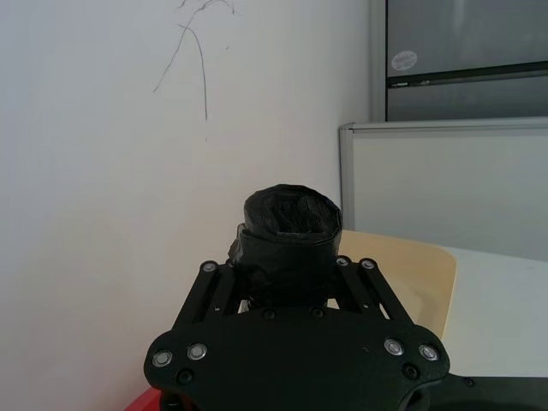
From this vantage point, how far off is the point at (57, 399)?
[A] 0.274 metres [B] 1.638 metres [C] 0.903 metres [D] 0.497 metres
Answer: A
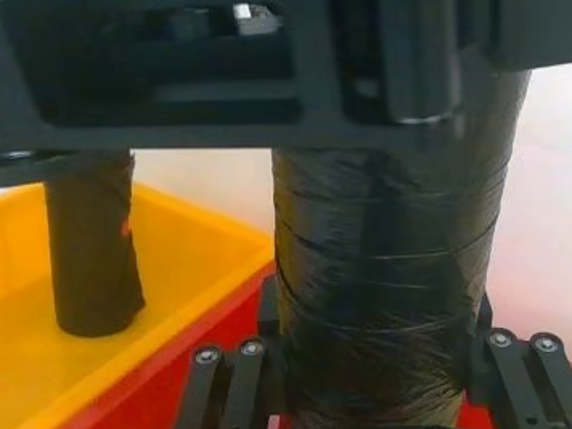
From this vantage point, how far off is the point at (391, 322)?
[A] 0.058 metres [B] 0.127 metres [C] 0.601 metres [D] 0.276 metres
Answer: B
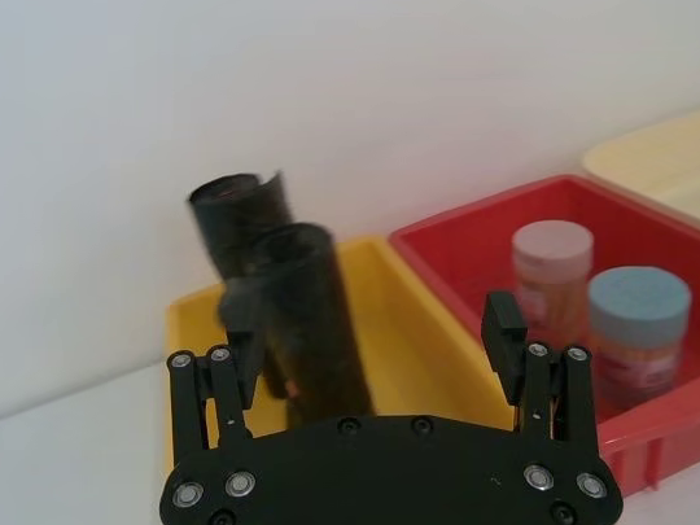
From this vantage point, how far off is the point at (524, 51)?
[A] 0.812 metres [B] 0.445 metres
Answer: B
